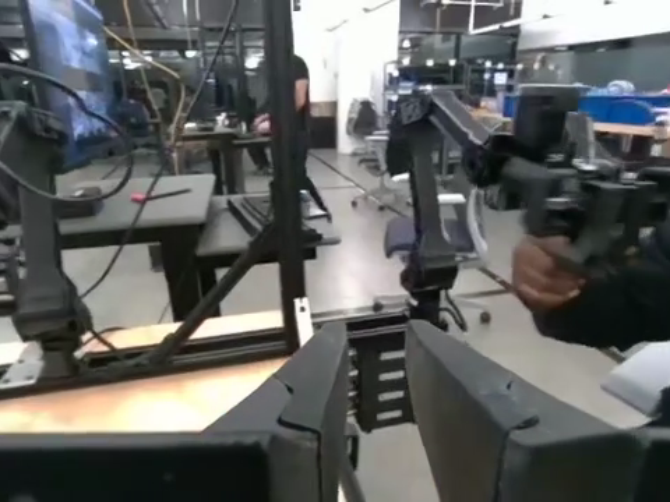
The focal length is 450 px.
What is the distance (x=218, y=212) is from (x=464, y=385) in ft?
4.43

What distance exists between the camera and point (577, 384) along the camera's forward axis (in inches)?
79.12

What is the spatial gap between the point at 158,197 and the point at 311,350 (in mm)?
1270

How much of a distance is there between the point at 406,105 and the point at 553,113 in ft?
0.84

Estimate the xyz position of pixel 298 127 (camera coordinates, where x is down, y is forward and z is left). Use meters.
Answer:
(-0.176, 0.648, 0.053)

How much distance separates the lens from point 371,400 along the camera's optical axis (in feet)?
2.69

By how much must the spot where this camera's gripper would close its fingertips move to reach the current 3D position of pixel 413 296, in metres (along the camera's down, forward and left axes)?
(0.062, 0.706, -0.131)

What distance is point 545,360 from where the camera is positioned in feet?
7.15

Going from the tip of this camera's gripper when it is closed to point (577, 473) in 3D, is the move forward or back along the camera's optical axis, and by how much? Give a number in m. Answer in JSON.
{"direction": "back", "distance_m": 0.065}

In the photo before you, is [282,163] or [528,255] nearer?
[528,255]

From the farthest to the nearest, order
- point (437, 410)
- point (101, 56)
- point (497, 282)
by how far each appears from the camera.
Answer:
point (497, 282)
point (101, 56)
point (437, 410)

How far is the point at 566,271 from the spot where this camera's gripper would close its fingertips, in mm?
385

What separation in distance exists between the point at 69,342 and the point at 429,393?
738 mm

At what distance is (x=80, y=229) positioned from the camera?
1.00 meters

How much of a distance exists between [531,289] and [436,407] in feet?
1.39

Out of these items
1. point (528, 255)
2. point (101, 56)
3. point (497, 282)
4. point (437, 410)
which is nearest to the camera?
point (437, 410)

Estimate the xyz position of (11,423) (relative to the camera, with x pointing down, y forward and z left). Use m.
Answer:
(0.234, 0.606, 0.439)

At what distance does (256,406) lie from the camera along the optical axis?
0.212 ft

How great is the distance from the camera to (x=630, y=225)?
0.39 m

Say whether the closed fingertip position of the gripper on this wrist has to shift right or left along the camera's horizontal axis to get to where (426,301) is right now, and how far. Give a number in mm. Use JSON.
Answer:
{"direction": "right", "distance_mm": 151}

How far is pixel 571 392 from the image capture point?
1946mm

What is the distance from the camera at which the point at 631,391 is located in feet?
2.48

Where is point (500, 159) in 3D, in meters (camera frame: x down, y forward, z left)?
(-0.103, 0.509, -0.186)

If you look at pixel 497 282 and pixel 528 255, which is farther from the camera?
pixel 497 282

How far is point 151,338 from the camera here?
0.79 m

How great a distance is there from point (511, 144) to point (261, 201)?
96.9 centimetres

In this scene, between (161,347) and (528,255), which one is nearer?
(528,255)
